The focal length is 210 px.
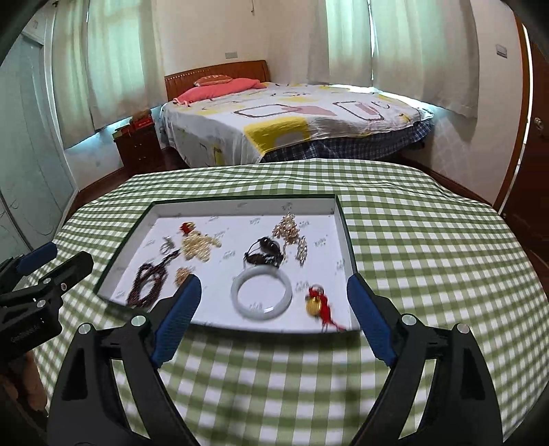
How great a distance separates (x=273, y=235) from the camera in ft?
0.995

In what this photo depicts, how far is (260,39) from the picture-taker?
2073 mm

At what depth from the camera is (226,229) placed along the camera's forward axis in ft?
1.060

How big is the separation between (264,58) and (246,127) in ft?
8.541

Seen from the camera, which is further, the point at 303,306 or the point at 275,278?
the point at 275,278

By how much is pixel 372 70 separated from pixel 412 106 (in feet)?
1.619

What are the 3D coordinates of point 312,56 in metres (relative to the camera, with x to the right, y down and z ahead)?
(0.372, -1.647, 1.616)

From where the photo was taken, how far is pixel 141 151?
1.754m

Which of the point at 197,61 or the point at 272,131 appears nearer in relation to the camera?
the point at 272,131

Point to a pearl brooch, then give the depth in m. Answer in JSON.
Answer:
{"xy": [286, 227], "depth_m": 0.313}

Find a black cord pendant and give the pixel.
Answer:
(262, 254)

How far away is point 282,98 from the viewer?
1050mm

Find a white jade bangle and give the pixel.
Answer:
(262, 293)

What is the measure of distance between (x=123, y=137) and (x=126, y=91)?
594 mm

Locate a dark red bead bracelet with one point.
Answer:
(148, 284)

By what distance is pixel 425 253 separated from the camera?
249 mm

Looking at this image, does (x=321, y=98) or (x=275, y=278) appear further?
(x=321, y=98)

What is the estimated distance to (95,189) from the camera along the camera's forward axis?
1.801 meters

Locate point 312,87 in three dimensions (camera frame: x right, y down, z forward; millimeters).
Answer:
(327, -1169, 1571)

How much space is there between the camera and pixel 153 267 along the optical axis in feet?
0.853

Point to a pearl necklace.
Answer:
(199, 245)

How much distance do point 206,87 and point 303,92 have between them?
1102 mm
